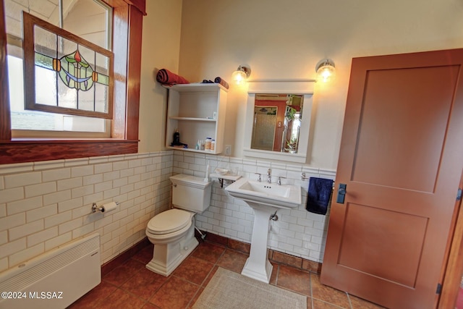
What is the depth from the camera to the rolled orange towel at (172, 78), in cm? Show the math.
Opposite edges: (158, 69), (187, 83)
Physical size parallel to the image plane ≈ 34.3 cm
Apparent size = √((187 − 158)² + (83 − 69)²) = 32 px
Focal length ≈ 180 px
Depth = focal length × physical size ÷ apparent size = 180 × 34.3 ÷ 32 = 192.9 cm
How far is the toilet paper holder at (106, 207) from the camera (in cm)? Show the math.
Opposite edges: (91, 208), (117, 206)
Physical size parallel to the image plane ≈ 21.5 cm
Apparent size = √((117 − 91)² + (208 − 206)²) = 26 px
Depth = focal length × physical size ÷ apparent size = 180 × 21.5 ÷ 26 = 148.8 cm
